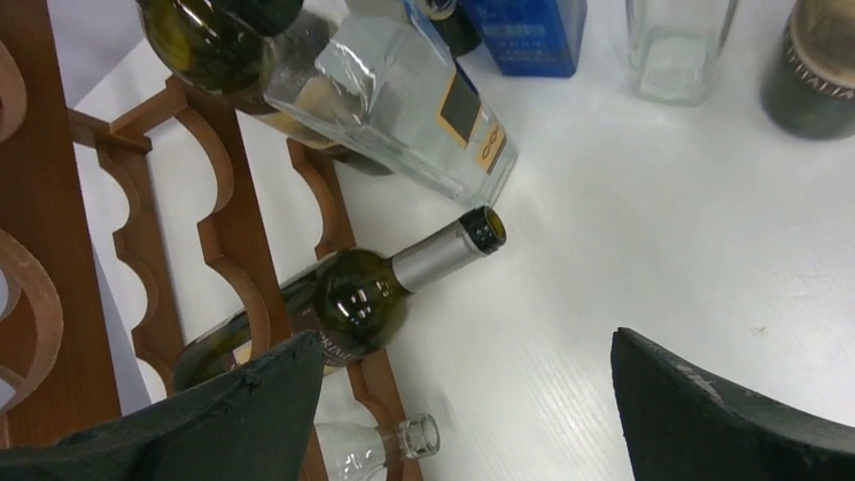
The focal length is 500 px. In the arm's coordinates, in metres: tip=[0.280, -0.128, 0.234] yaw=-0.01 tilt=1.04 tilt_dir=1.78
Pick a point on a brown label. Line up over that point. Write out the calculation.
Brown label: pixel (854, 43)
Spot straight below the gripper: (573, 337)
Offset right in the image ~ 0.141 m
Offset up in the image ~ 0.124 m
Image right, in the arm's axes = (cos(yaw), sin(yaw)) = (cos(-0.01), sin(-0.01)) = (1.000, -0.010)
Image up, in the arm's axes = (-sin(yaw), cos(yaw)) = (0.010, 1.000)
Move = offset right * image right + offset up * image up = 0.141 * (1.000, -0.010) + 0.124 * (0.010, 1.000) = (0.142, 0.123) m
Target = tip + move = (0.280, -0.128) + (0.142, 0.123) = (0.422, -0.005) m
Length of the move = sqrt(0.142**2 + 0.123**2) = 0.188 m
Lined up already (within 0.02 m)? 0.188 >= 0.02, so no
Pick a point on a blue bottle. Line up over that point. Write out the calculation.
Blue bottle: pixel (529, 29)
Spot straight below the gripper: (573, 337)
Offset right in the image ~ -0.011 m
Offset up in the image ~ 0.194 m
Image right, in the arm's axes = (cos(yaw), sin(yaw)) = (cos(-0.01), sin(-0.01)) = (1.000, -0.010)
Image up, in the arm's axes = (-sin(yaw), cos(yaw)) = (0.010, 1.000)
Move = offset right * image right + offset up * image up = -0.011 * (1.000, -0.010) + 0.194 * (0.010, 1.000) = (-0.009, 0.194) m
Target = tip + move = (0.280, -0.128) + (-0.009, 0.194) = (0.271, 0.066) m
Length of the move = sqrt((-0.009)**2 + 0.194**2) = 0.194 m
Lined up already (within 0.02 m)? 0.194 >= 0.02, so no
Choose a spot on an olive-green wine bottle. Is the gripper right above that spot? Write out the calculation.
Olive-green wine bottle: pixel (347, 295)
Spot straight below the gripper: (573, 337)
Offset right in the image ~ -0.131 m
Offset up in the image ~ 0.028 m
Image right, in the arm's axes = (cos(yaw), sin(yaw)) = (cos(-0.01), sin(-0.01)) = (1.000, -0.010)
Image up, in the arm's axes = (-sin(yaw), cos(yaw)) = (0.010, 1.000)
Move = offset right * image right + offset up * image up = -0.131 * (1.000, -0.010) + 0.028 * (0.010, 1.000) = (-0.131, 0.029) m
Target = tip + move = (0.280, -0.128) + (-0.131, 0.029) = (0.149, -0.099) m
Length of the move = sqrt((-0.131)**2 + 0.029**2) = 0.134 m
Lined up (within 0.02 m)? 0.134 >= 0.02, so no
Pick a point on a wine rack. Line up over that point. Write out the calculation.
Wine rack: pixel (43, 349)
Spot straight below the gripper: (573, 337)
Offset right in the image ~ -0.158 m
Offset up in the image ~ -0.004 m
Image right, in the arm's axes = (cos(yaw), sin(yaw)) = (cos(-0.01), sin(-0.01)) = (1.000, -0.010)
Image up, in the arm's axes = (-sin(yaw), cos(yaw)) = (0.010, 1.000)
Move = offset right * image right + offset up * image up = -0.158 * (1.000, -0.010) + (-0.004) * (0.010, 1.000) = (-0.158, -0.002) m
Target = tip + move = (0.280, -0.128) + (-0.158, -0.002) = (0.122, -0.130) m
Length of the move = sqrt((-0.158)**2 + (-0.002)**2) = 0.158 m
Lined up already (within 0.02 m)? 0.158 >= 0.02, so no
